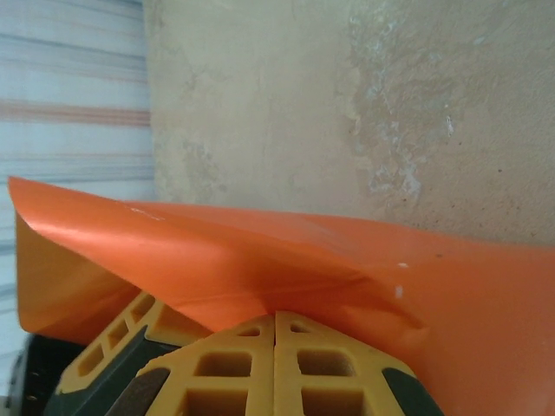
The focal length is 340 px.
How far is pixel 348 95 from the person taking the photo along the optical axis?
26.3cm

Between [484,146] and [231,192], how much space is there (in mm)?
290

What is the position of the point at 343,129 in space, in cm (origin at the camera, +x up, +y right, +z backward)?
(6.0, 5.4, -27.0)

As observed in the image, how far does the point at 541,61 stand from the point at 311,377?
0.627 ft

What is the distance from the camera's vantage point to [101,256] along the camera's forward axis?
0.089 m

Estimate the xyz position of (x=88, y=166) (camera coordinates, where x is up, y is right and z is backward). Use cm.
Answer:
(7.2, -34.3, -62.4)

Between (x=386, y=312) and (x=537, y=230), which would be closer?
(x=386, y=312)

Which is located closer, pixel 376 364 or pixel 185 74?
pixel 376 364

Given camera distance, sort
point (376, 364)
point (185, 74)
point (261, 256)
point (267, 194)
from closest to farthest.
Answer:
point (376, 364)
point (261, 256)
point (267, 194)
point (185, 74)

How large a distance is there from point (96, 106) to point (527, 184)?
0.666 metres

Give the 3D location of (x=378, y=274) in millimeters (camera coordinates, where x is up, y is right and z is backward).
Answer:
(-18, 27, -90)

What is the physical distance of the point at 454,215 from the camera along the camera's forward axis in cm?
20.6

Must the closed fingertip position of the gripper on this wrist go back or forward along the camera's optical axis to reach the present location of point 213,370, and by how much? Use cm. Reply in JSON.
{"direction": "back", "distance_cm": 2.0}

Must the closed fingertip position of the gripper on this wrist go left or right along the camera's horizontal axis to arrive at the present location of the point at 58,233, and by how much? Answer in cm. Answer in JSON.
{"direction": "left", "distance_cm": 5.7}

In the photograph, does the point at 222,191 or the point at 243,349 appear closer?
the point at 243,349

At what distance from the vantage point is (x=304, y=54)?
0.974 ft

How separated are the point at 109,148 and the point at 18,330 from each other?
34.9 centimetres

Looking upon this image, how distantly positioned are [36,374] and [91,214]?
0.330 feet

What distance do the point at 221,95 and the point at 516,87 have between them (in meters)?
0.320

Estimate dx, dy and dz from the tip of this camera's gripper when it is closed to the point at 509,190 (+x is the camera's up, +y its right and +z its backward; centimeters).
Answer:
(4.2, 12.5, -8.8)

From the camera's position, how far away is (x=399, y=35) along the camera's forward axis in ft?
0.735

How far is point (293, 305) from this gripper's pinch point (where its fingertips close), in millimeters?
8

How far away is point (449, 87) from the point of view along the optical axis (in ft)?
0.661

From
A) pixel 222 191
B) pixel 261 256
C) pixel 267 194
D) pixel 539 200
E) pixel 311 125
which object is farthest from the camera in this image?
pixel 222 191

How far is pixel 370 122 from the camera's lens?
249 mm

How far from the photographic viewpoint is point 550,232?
6.65 inches

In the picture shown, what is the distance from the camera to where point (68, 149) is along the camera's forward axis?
1.982 feet
